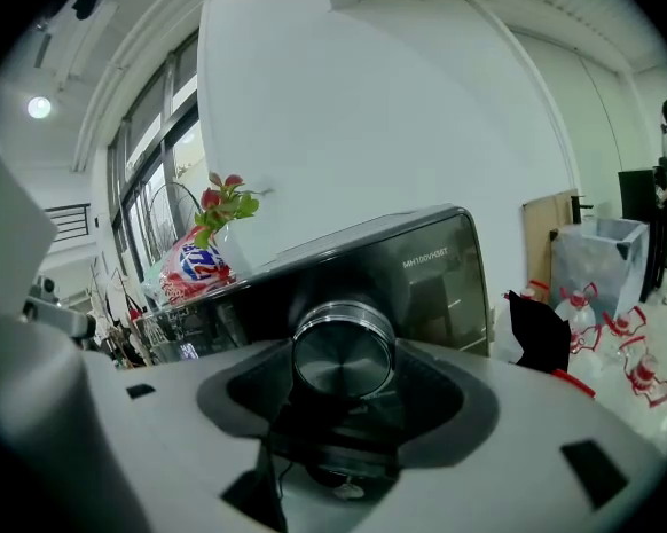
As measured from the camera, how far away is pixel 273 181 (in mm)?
865

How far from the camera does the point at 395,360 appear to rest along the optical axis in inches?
3.42

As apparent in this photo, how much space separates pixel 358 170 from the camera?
2.493 feet

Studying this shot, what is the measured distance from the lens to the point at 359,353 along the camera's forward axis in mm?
91

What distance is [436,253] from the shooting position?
0.093 m

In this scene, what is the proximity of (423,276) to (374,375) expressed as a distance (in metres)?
0.066

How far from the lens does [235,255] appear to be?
0.702 ft

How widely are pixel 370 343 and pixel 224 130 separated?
138.1cm

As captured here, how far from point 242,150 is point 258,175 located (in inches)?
8.29

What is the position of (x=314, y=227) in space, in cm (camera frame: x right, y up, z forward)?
(-10.0, 20.4, 89.2)

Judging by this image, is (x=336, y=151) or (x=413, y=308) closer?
(x=413, y=308)

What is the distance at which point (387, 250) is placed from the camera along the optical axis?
0.097 m

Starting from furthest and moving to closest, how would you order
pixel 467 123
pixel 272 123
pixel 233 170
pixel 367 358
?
pixel 233 170
pixel 272 123
pixel 467 123
pixel 367 358

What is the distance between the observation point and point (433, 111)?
59.0 cm

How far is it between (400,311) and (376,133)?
0.903 m

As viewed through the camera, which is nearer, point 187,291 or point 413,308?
point 413,308

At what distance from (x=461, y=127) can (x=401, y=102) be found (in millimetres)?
327

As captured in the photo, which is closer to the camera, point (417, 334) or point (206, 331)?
point (417, 334)

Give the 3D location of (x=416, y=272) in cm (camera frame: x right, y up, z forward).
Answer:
(5.0, -0.4, 9.7)

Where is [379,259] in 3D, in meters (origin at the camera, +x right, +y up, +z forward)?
(0.027, 0.004, 0.099)

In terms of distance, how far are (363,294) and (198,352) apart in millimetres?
178

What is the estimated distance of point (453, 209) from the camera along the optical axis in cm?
9.0

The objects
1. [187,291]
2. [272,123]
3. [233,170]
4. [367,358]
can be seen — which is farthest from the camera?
[233,170]
